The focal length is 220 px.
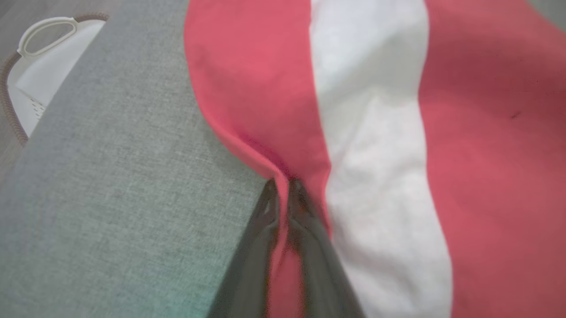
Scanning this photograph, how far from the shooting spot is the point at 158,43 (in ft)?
0.40

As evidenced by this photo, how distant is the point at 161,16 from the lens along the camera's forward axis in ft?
0.42

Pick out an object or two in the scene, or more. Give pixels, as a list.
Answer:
- garment (376, 132)

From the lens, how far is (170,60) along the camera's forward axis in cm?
12.1

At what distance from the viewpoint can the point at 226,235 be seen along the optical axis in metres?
0.09

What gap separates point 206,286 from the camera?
0.09m

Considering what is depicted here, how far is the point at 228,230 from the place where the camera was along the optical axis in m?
0.09
